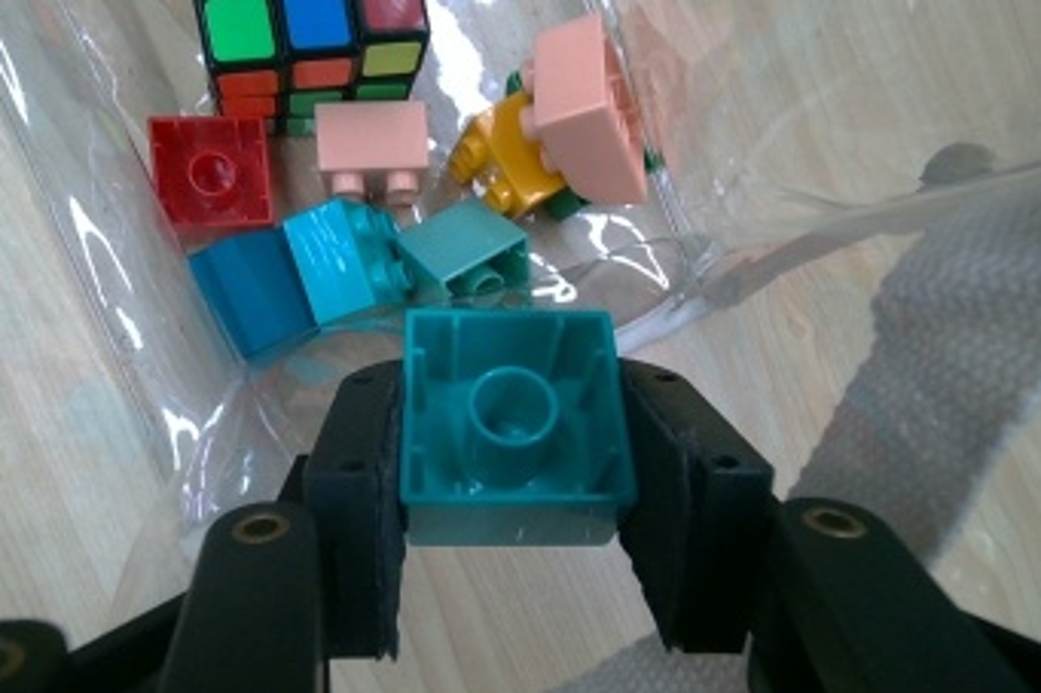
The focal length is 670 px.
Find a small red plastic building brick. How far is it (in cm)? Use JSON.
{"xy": [209, 148], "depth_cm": 18.8}
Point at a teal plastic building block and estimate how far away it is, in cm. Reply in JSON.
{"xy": [514, 447], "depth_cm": 9.1}
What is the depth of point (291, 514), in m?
0.071
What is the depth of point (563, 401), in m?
0.111
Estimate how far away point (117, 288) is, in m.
0.202
